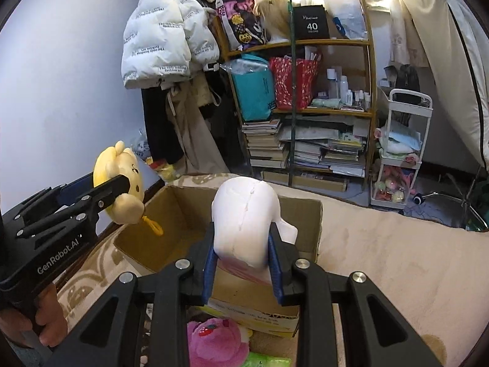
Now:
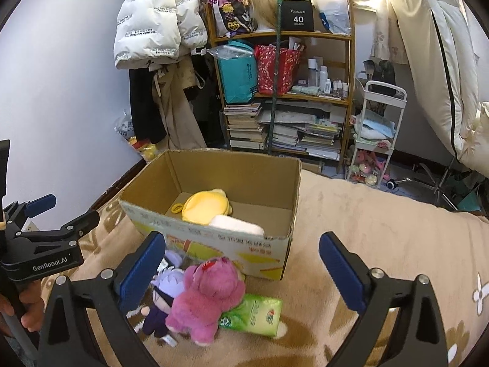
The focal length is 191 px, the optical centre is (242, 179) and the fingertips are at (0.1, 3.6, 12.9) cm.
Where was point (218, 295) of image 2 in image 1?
[216, 359]
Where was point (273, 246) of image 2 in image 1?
[281, 322]
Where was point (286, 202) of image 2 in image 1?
[306, 245]
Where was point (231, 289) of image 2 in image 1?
[230, 354]
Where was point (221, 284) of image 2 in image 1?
[219, 350]
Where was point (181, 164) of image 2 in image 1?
[186, 201]
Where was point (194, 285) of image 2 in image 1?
[191, 347]
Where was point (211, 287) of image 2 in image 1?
[209, 352]
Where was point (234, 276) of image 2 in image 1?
[236, 341]
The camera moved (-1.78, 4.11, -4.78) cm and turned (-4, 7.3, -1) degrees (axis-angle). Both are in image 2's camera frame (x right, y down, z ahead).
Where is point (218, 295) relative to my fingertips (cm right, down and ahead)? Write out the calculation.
Match in image 1: (216, 359)
Lens distortion: too large to triangulate
Depth: about 17.8 cm
Right of the camera: about -2.6 cm
Down from the camera: about 12.5 cm
Offset = (right, down, depth) - fingertips = (-2.6, 12.5, 17.8) - (0.1, 3.6, 12.9) = (-2.7, 8.9, 4.9) cm
If I closed now, would that point be between the fingertips? no
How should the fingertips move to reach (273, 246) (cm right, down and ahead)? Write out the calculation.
Match in image 1: (281, 322)
Lens distortion: too large to triangulate
Depth: about 18.0 cm
Right of the camera: about 3.1 cm
Down from the camera: about 6.6 cm
Offset = (right, down, depth) - fingertips = (3.1, 6.6, 18.0) - (0.1, 3.6, 12.9) = (3.0, 3.0, 5.1) cm
If I closed now, would that point be between the fingertips? no
